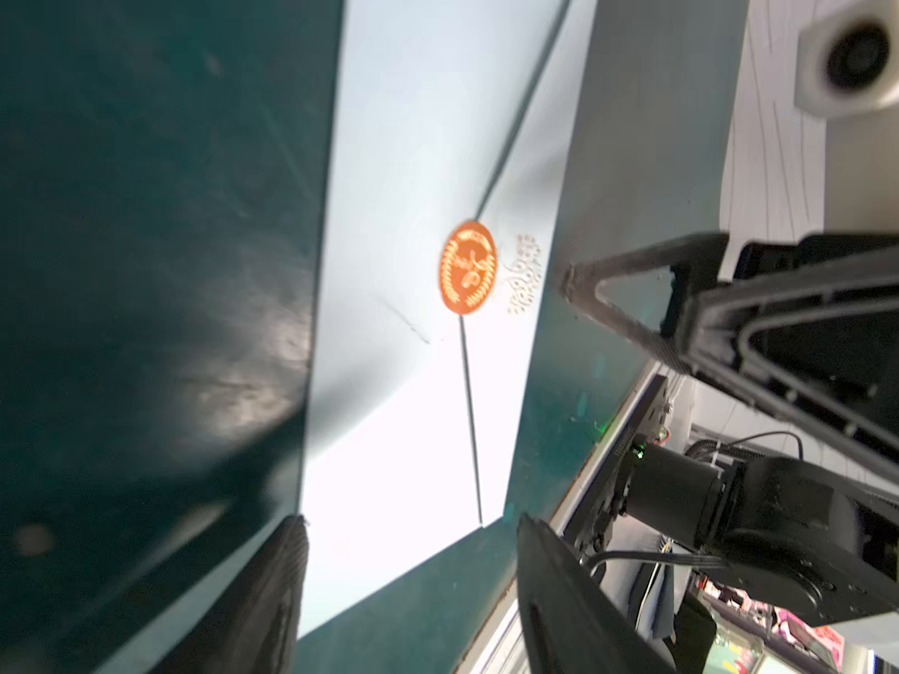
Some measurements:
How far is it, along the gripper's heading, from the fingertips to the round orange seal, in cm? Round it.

7 cm

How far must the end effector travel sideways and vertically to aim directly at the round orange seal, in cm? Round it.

2 cm right / 5 cm up

